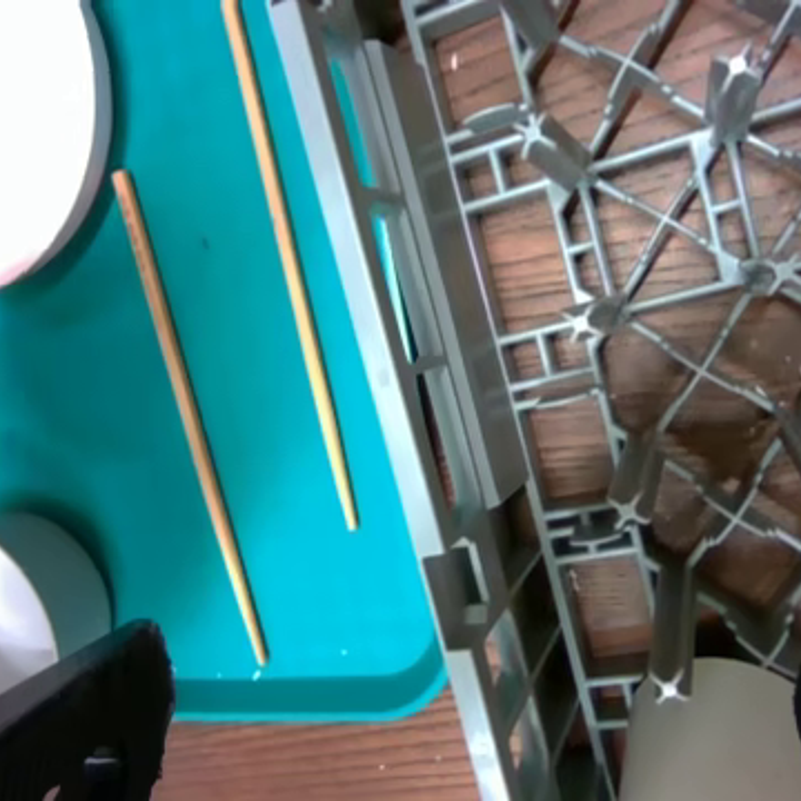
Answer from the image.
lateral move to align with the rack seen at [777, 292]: right by 10 centimetres
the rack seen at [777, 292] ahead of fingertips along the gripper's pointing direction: 18 centimetres
